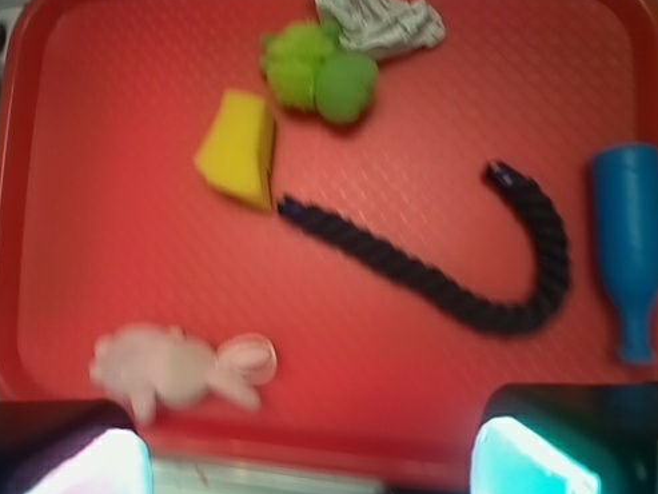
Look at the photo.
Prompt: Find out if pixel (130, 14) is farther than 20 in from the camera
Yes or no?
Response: No.

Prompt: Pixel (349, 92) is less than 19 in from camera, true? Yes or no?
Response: Yes.

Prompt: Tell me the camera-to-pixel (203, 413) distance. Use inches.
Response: 10.4 in.

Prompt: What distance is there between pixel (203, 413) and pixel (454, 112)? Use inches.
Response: 9.4 in.

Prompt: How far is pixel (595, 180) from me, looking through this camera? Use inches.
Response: 10.1 in.

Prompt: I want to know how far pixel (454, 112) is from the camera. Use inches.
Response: 10.7 in.

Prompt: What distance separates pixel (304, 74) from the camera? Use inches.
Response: 10.0 in.

